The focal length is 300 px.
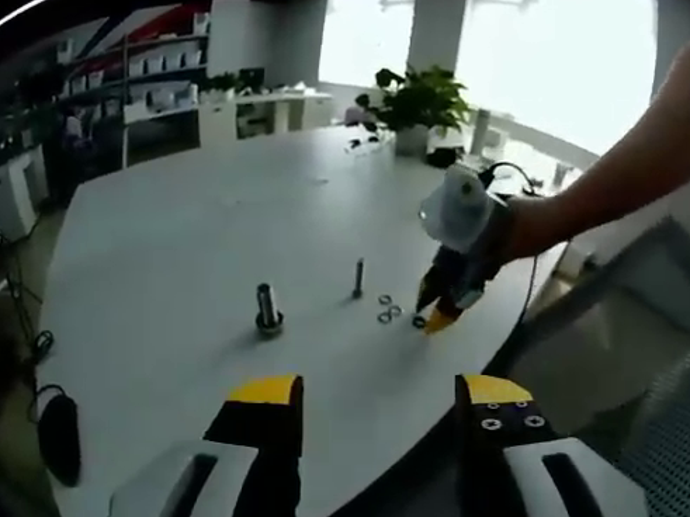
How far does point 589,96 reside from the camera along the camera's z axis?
4.857 feet

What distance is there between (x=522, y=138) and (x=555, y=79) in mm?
646

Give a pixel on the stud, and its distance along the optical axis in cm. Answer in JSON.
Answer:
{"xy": [359, 278], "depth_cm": 39.6}

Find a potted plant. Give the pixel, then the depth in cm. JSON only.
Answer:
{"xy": [418, 113], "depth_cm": 90.6}

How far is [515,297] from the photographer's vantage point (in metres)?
0.42

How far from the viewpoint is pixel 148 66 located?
322.4 centimetres

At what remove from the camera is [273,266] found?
458mm

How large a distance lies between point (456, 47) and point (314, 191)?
2523 millimetres

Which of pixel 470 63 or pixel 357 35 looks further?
pixel 357 35

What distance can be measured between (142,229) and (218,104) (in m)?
2.53

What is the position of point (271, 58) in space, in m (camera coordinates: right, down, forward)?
(-1.431, -3.608, 4.425)

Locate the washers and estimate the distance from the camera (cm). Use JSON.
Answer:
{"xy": [388, 311], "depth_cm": 39.4}

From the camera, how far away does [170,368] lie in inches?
11.36

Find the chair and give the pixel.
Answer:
(664, 367)

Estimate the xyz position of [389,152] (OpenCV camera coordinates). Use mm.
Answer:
(165, -398, 1058)

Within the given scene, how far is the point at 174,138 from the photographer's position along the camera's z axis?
4.13 m

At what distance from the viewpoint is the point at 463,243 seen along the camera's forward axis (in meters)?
0.27

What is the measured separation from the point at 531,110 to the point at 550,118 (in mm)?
180

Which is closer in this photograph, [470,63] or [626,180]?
[626,180]

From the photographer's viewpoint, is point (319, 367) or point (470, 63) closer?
point (319, 367)

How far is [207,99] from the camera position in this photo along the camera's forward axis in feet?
8.85
